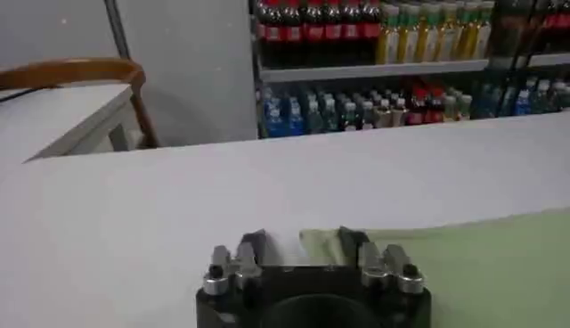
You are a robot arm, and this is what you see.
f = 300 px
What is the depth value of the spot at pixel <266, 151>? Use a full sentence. Seen from the camera, the spot at pixel <266, 151> lies at a depth of 0.360 m.
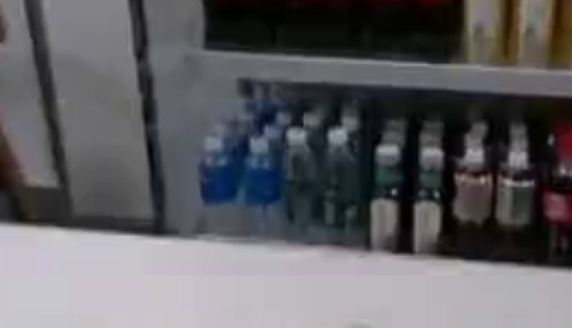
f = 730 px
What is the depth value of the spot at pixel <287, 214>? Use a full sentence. Seen from the camera, the spot at pixel <287, 214> lies at a depth of 1.286 m.
